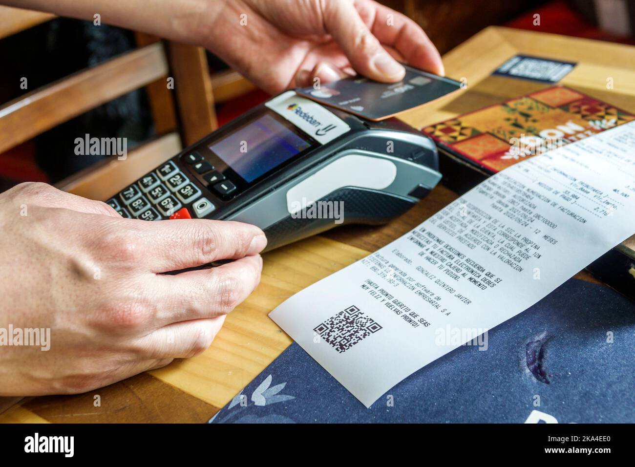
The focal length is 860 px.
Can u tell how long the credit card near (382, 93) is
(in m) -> That's around 0.082 metres.
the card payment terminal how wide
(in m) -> The card payment terminal: about 0.069 metres.
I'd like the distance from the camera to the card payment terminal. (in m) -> The camera is 0.390 metres from the card payment terminal.
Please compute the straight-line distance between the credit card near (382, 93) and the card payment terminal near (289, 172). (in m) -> approx 0.084 metres
